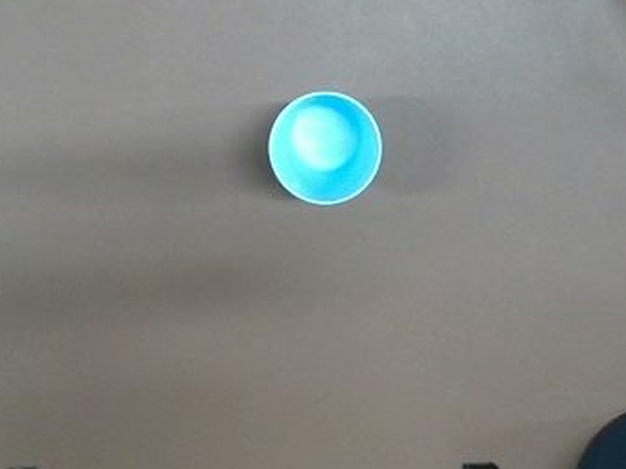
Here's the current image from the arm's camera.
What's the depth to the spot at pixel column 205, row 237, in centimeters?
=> 58.5 cm
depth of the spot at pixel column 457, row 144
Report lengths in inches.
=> 22.1 in
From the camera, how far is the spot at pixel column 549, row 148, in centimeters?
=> 56.1 cm
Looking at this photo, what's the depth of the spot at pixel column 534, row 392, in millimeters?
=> 611 mm
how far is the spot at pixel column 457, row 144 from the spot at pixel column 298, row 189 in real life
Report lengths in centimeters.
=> 13.4 cm
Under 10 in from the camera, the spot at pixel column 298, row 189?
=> no
